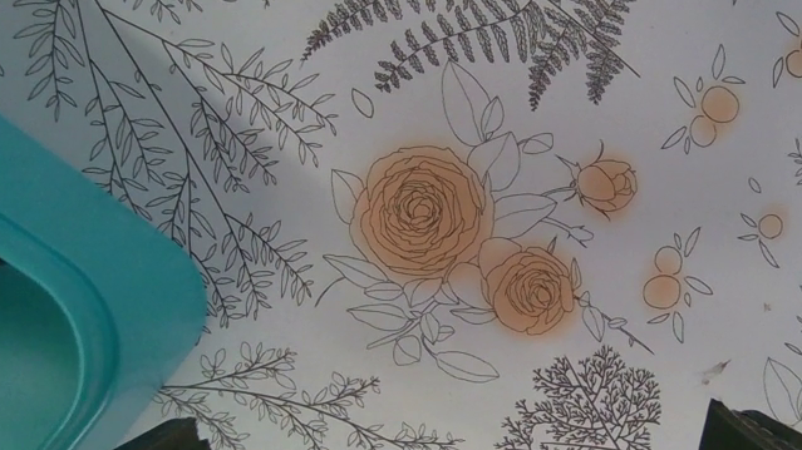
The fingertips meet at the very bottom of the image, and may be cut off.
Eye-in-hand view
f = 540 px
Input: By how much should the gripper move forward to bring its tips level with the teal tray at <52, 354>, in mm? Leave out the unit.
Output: 47
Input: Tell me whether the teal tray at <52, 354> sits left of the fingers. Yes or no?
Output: yes
